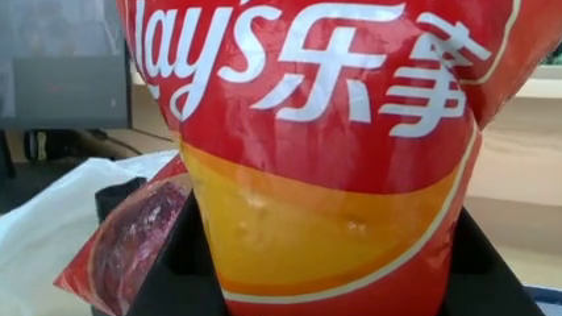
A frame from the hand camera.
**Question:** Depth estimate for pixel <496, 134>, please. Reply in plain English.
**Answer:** About 546 millimeters from the camera.

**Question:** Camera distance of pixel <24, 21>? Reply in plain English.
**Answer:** About 607 millimeters from the camera.

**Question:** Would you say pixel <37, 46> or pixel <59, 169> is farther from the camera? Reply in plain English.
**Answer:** I'd go with pixel <59, 169>.

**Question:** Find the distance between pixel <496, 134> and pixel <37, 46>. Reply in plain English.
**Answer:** Around 632 millimeters, point to point.

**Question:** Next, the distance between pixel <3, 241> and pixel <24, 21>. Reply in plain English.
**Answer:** 471 millimeters or so.

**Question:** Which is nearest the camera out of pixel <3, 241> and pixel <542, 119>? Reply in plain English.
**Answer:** The nearer one is pixel <3, 241>.

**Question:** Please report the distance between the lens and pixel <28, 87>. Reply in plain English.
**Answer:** About 611 millimeters.

